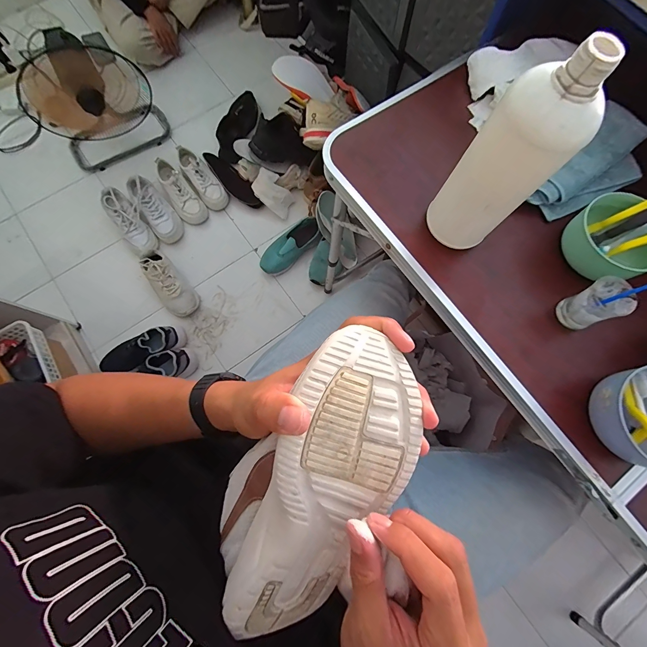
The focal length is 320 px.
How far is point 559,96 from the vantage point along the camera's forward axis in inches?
10.02

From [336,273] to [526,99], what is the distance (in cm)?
76.5

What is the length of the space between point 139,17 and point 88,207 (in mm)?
695

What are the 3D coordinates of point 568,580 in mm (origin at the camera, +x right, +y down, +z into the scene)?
(676, 709, 891)

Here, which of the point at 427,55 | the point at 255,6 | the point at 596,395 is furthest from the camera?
the point at 255,6

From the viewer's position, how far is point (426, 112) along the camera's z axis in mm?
503

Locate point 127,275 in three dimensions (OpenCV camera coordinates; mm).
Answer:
(-634, -156, 1045)

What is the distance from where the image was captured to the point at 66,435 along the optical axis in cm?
29.4

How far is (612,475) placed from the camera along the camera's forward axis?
1.232ft

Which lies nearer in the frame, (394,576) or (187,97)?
(394,576)

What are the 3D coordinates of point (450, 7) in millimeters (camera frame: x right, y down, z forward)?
(267, -665, 678)

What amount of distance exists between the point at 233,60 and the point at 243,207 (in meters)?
0.70

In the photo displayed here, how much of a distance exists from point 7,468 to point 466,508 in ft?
1.56

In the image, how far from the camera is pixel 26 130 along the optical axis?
3.698 ft

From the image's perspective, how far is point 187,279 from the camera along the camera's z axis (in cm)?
105.4

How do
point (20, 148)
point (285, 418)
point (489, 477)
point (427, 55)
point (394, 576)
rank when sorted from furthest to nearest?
point (20, 148), point (427, 55), point (489, 477), point (394, 576), point (285, 418)

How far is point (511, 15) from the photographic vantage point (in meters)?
0.50

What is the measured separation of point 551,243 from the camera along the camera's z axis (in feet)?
1.50

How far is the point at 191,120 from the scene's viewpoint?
1232 mm

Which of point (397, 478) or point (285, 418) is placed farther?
point (397, 478)

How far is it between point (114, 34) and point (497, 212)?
153.4 cm

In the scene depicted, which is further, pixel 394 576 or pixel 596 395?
pixel 596 395

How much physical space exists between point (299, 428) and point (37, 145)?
5.062ft
